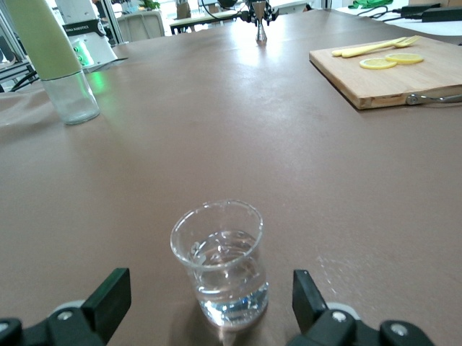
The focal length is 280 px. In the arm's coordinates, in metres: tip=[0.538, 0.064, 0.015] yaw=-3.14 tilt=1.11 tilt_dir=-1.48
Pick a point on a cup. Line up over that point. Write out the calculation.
Cup: pixel (215, 239)
Spot straight below the gripper: (214, 275)
Gap right in the picture ≈ -0.003 m
Gap up in the picture ≈ 0.039 m
Picture right, in the arm's axes = (cos(yaw), sin(yaw)) = (cos(-3.14), sin(-3.14)) = (-1.000, -0.002)
Picture up, in the arm's axes = (-sin(yaw), cos(yaw)) = (0.002, -1.000)
Move = gap right × picture right + gap up × picture up = -0.003 × (-1.000, -0.002) + 0.039 × (0.002, -1.000) = (0.003, -0.039) m
Target = tip + move = (0.538, 0.064) + (0.003, -0.039) = (0.541, 0.025) m
Length of the move = √(0.003² + (-0.039)²) = 0.039 m
Lined up before moving (within 0.02 m)? 0.039 ≥ 0.02, so no
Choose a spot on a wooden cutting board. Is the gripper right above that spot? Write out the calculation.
Wooden cutting board: pixel (435, 77)
Spot straight below the gripper: (214, 275)
Gap right in the picture ≈ 0.300 m
Gap up in the picture ≈ 0.292 m
Picture right, in the arm's axes = (cos(yaw), sin(yaw)) = (cos(-3.14), sin(-3.14)) = (-1.000, -0.002)
Picture up, in the arm's axes = (-sin(yaw), cos(yaw)) = (0.002, -1.000)
Move = gap right × picture right + gap up × picture up = 0.300 × (-1.000, -0.002) + 0.292 × (0.002, -1.000) = (-0.299, -0.293) m
Target = tip + move = (0.538, 0.064) + (-0.299, -0.293) = (0.239, -0.229) m
Length of the move = √((-0.299)² + (-0.293)²) = 0.419 m
Lined up (within 0.02 m)? 0.419 ≥ 0.02, so no
